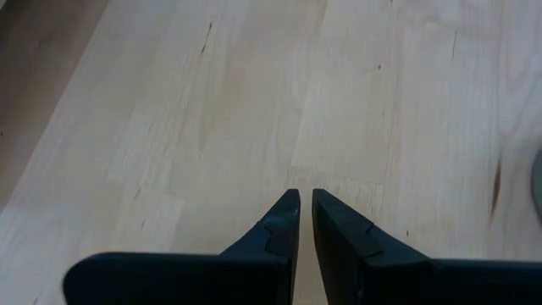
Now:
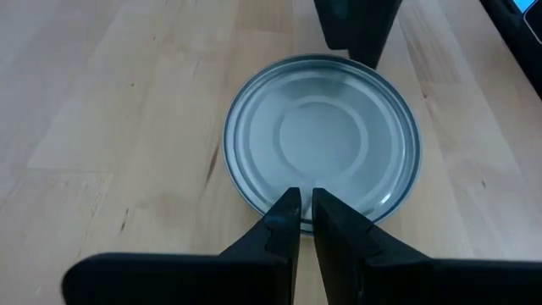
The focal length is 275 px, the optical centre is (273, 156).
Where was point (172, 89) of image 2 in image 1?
[432, 81]
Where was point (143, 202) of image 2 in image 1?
[422, 225]
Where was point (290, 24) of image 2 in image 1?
out of view
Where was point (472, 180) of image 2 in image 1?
out of view
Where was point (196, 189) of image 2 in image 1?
[480, 218]
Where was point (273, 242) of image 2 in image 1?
on the gripper
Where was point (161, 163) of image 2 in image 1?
[435, 179]
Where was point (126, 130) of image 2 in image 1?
[388, 131]
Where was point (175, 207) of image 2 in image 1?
[459, 237]
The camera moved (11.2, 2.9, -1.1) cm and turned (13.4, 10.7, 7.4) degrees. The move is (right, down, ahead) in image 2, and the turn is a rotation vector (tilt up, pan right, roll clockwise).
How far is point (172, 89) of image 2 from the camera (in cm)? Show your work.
Match in image 1: (432, 81)
Lens distortion: small
With the camera's turn undone = (432, 81) rotated by (-13.4, -10.7, -7.4) degrees = (359, 136)
Disparity in x = 359 - 172 = 187 px
Pixels from centre = 359 - 273 = 86 px
Depth = (focal length × move right - pixels from centre × move ahead) / disparity = (275 × 11.2 - 86 × (-1.1)) / 187 = (3080 - (-94.6)) / 187 = 3174.6 / 187 = 17.0 cm
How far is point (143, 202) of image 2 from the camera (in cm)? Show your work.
Match in image 1: (422, 225)
Lens distortion: small
With the camera's turn undone = (422, 225) rotated by (-13.4, -10.7, -7.4) degrees = (381, 272)
Disparity in x = 381 - 143 = 238 px
Pixels from centre = 381 - 273 = 108 px
Depth = (focal length × move right - pixels from centre × move ahead) / disparity = (275 × 11.2 - 108 × (-1.1)) / 238 = (3080 - (-118.8)) / 238 = 3198.8 / 238 = 13.4 cm
